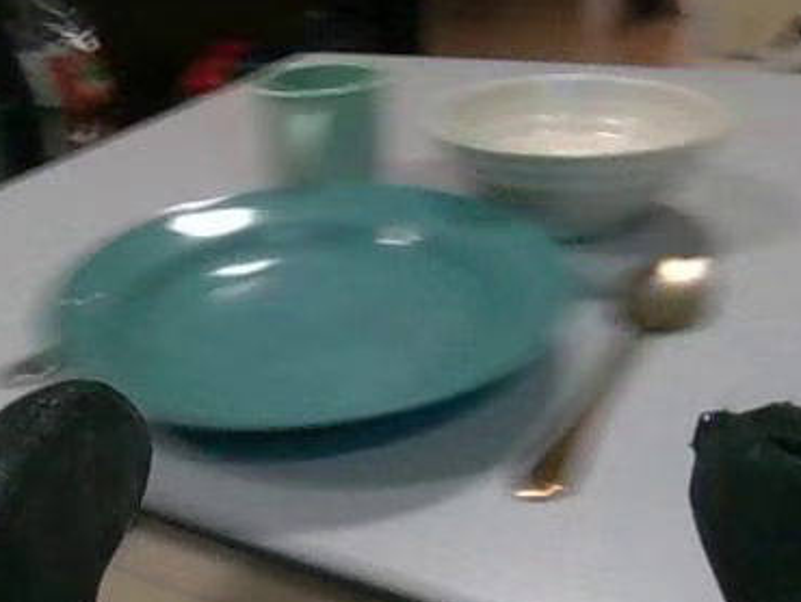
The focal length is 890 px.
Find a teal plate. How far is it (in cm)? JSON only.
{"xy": [308, 304], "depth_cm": 43.5}
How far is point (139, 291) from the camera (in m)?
0.431
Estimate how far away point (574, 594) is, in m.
0.279
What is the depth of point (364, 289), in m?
0.441
